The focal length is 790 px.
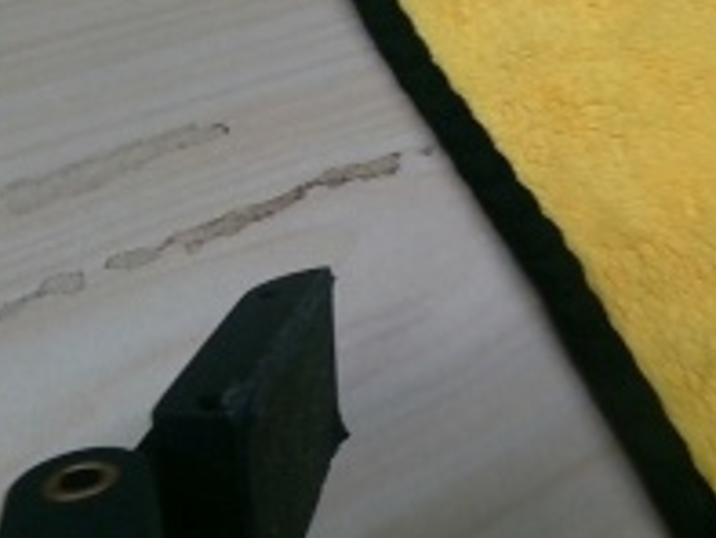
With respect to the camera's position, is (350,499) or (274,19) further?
(274,19)

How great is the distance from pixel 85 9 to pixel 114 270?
7.5 cm

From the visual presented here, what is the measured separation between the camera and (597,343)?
5.65 inches

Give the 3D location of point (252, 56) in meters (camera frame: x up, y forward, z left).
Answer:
(0.049, 0.187, 0.023)

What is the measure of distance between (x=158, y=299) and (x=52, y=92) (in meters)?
0.060

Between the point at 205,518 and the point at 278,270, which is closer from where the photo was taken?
the point at 205,518

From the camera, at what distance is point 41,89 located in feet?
0.607

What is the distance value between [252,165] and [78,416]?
60 millimetres

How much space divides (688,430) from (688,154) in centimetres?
6.4

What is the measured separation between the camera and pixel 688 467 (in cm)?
13.0

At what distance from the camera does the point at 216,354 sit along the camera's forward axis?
81 millimetres

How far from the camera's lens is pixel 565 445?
0.134m

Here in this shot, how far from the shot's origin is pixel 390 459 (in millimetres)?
136

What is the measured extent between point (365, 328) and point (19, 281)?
0.214 ft

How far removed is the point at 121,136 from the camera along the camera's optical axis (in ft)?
0.579

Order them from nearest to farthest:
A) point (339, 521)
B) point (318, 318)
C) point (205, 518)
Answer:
point (205, 518)
point (318, 318)
point (339, 521)

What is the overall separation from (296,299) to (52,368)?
0.075 m

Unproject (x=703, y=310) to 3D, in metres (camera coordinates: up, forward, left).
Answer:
(-0.008, 0.146, -0.067)

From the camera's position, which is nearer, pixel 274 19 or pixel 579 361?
pixel 579 361

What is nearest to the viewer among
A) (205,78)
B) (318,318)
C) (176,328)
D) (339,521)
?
(318,318)

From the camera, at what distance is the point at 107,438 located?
5.58 inches

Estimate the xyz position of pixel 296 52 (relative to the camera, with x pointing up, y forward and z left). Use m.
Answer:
(0.050, 0.187, 0.013)

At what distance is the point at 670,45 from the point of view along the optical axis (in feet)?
0.599
